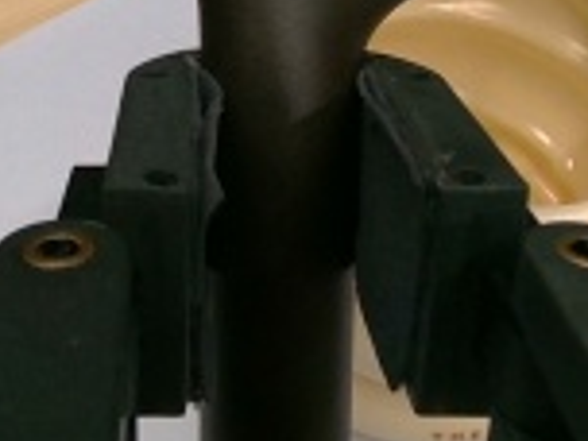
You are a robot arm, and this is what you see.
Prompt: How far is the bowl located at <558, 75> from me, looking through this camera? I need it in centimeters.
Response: 22 cm.

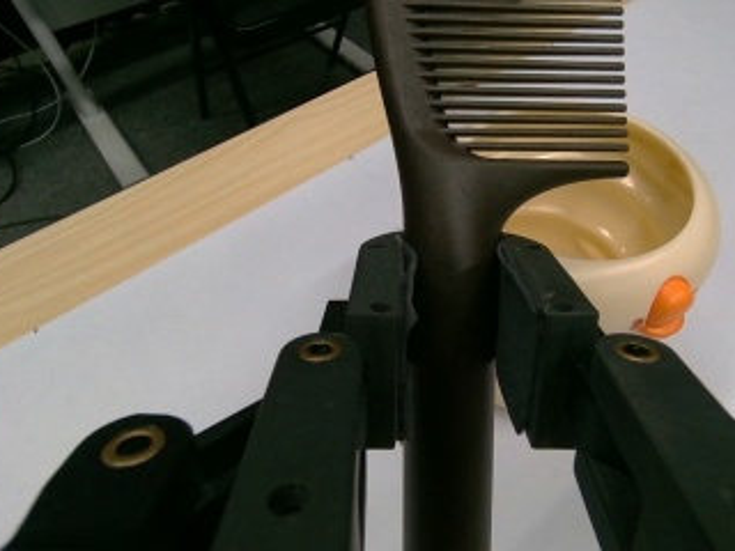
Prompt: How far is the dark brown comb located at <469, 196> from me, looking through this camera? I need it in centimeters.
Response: 10 cm.

